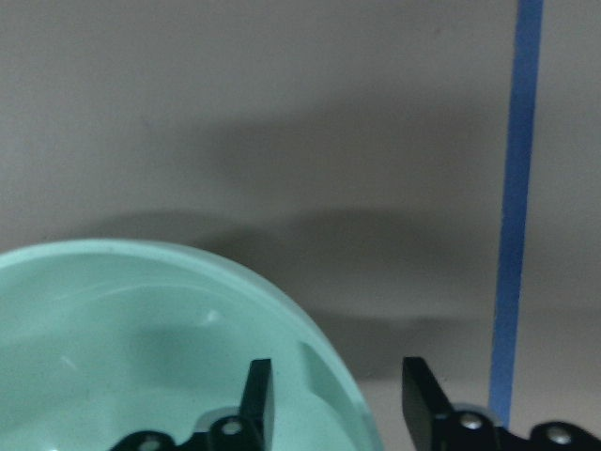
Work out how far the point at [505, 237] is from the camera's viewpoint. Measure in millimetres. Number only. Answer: 174
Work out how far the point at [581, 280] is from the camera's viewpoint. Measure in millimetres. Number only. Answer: 176
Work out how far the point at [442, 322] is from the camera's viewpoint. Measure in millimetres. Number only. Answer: 182
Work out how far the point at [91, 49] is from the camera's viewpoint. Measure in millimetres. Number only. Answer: 163
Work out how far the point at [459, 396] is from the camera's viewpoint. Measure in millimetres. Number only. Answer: 189
